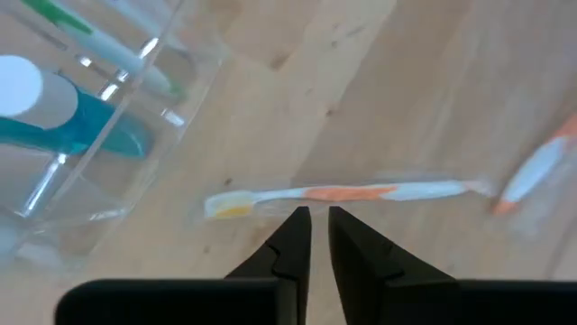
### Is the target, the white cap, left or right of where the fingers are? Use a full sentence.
Aligning the TCP with the white cap requires a shift to the left.

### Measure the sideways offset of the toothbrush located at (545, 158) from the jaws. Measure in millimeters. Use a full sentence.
The left/right displacement of the toothbrush located at (545, 158) relative to the tool tip is 168 millimeters right.

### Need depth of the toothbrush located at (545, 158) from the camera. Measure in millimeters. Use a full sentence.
Measured from the camera, the toothbrush located at (545, 158) is 202 millimeters away.

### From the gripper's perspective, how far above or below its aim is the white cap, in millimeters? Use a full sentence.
Looking through the wrist camera, the vertical separation between the gripper's forward line and the white cap is 43 millimeters up.

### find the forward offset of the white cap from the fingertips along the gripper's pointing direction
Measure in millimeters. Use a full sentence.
The approach-axis offset between the TCP and the white cap is 12 millimeters.

